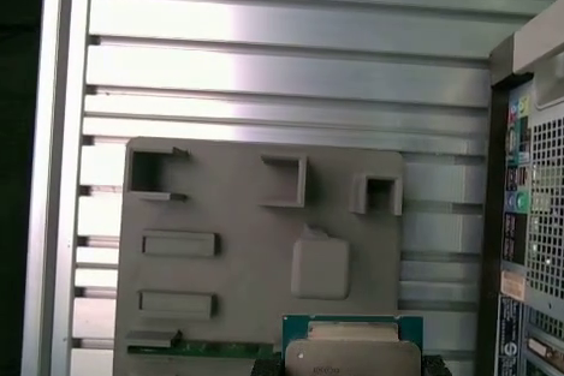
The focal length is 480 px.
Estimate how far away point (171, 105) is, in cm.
37.8
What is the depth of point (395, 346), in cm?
14.8
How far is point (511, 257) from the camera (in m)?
0.354
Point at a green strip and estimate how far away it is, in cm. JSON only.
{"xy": [184, 347], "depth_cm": 35.5}
